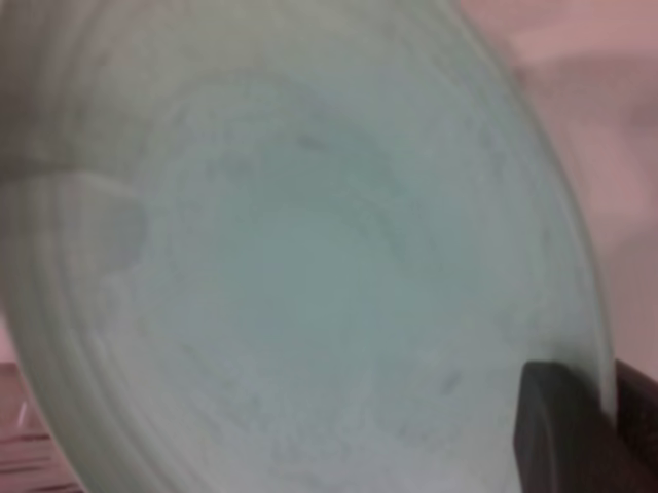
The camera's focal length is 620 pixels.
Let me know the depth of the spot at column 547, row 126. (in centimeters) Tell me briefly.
Around 24.2 centimeters.
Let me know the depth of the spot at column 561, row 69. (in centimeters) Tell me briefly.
Around 24.1 centimeters.
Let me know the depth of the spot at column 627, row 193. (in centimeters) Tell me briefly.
Around 21.7 centimeters.
